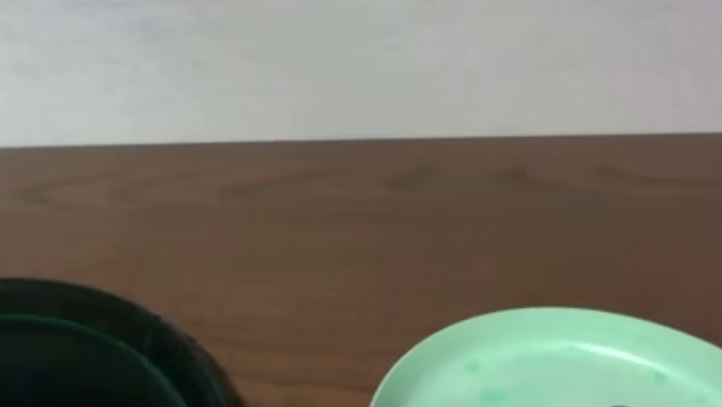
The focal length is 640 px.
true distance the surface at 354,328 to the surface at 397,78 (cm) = 29
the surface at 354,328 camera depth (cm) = 38
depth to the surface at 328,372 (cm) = 34
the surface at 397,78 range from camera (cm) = 59
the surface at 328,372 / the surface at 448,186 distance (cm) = 23
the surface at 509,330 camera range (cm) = 33
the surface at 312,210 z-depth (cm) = 50
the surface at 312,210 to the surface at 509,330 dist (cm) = 21
